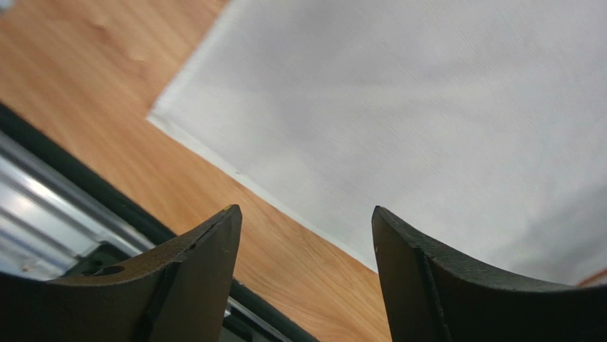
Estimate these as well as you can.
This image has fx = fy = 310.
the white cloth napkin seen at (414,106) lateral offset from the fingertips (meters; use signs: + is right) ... 0.084
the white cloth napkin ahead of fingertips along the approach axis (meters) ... 0.117
